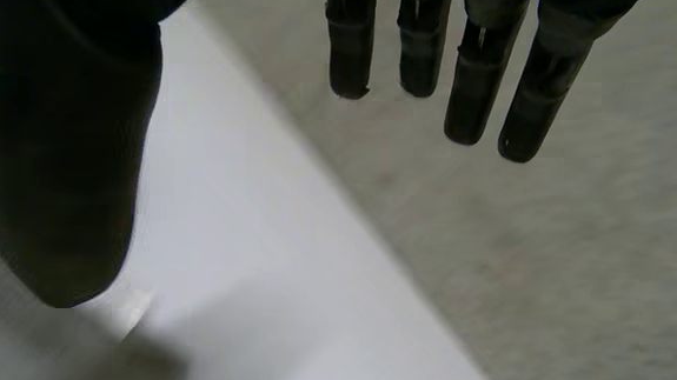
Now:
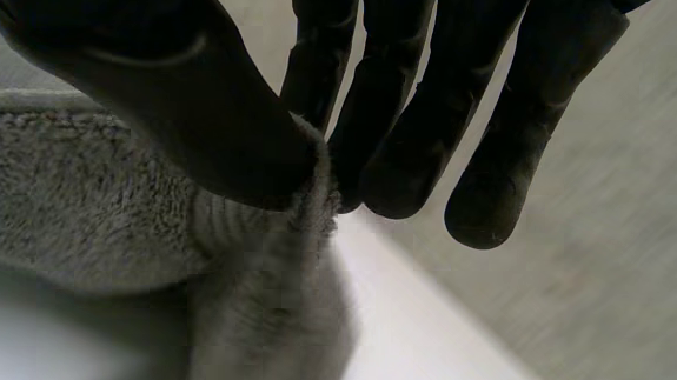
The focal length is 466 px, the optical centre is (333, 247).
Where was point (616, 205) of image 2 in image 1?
[551, 205]
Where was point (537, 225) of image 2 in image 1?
[481, 211]
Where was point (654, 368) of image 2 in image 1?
[556, 349]
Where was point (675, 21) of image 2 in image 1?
[635, 42]
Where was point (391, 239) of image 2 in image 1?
[354, 202]
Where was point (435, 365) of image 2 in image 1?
[350, 326]
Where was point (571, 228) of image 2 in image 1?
[509, 219]
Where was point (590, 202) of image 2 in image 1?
[530, 199]
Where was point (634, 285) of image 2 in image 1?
[553, 277]
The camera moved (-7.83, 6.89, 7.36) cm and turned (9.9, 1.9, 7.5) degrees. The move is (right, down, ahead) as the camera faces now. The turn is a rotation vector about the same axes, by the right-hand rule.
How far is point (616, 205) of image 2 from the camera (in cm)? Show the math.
Same point in image 1: (551, 205)
Lens distortion: small
Without the rotation = (551, 205) rotated by (-9.9, -1.9, -7.5) degrees = (529, 259)
Disparity in x = 529 − 616 = -87 px
Pixels from centre = 529 − 333 = 196 px
Depth = (focal length × move right − pixels from centre × move ahead) ÷ disparity = (466 × (-7.83) − 196 × 7.36) ÷ (-87) = (-3648.78 − 1442.56) ÷ (-87) = -5091.34 ÷ (-87) = 58.5 cm
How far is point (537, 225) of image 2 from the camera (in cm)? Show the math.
Same point in image 1: (481, 211)
Lens distortion: small
Without the rotation = (481, 211) rotated by (-9.9, -1.9, -7.5) degrees = (463, 274)
Disparity in x = 463 − 537 = -74 px
Pixels from centre = 463 − 333 = 130 px
Depth = (focal length × move right − pixels from centre × move ahead) ÷ disparity = (466 × (-7.83) − 130 × 7.36) ÷ (-74) = (-3648.78 − 956.8) ÷ (-74) = -4605.58 ÷ (-74) = 62.2 cm
